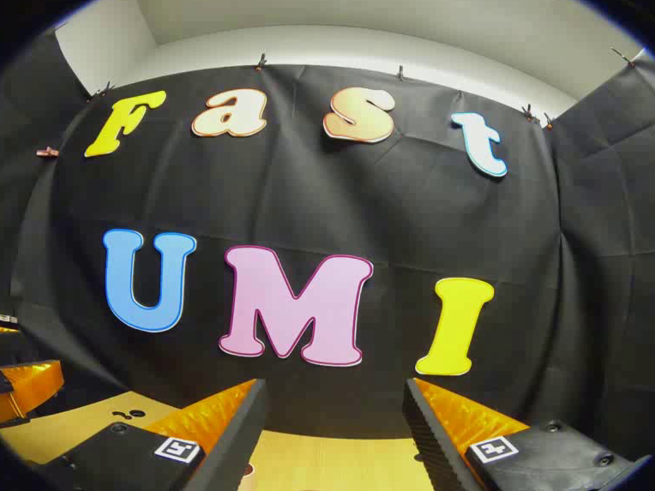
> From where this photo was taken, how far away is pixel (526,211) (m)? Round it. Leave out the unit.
0.69
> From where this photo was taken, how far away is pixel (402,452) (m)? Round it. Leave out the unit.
0.53
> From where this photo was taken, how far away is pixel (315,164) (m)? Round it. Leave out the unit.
0.72
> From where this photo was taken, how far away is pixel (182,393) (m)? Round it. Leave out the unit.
0.63
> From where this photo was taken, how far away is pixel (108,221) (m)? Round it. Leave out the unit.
0.67
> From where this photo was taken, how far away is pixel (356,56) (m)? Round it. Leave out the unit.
0.91
